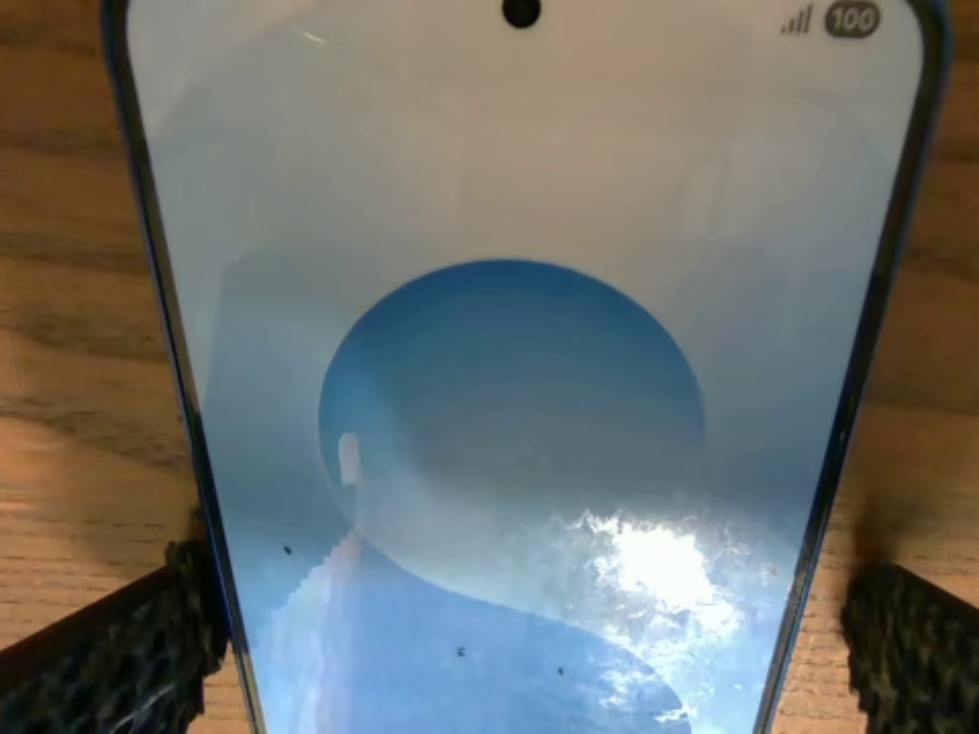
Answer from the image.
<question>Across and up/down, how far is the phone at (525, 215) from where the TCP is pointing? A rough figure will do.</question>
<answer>0mm left / 57mm up</answer>
